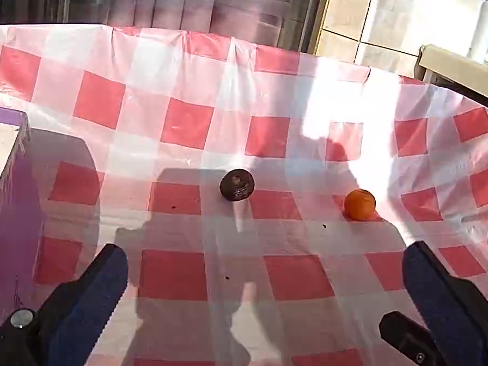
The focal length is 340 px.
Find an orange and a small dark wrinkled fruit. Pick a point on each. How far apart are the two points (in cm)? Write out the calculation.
Orange: pixel (359, 206), depth ≈ 38.3 cm
Small dark wrinkled fruit: pixel (238, 184), depth ≈ 36.8 cm
Gap in the image plane ≈ 14.3 cm
Depth gap = 38.3 − 36.8 = 1.5 cm
Straight-line distance = √(gap in the image plane² + depth gap²) = √(14.3² + 1.5²) = 14.4 cm
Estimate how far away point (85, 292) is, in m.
0.077
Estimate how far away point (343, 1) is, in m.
0.581
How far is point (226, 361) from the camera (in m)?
0.202
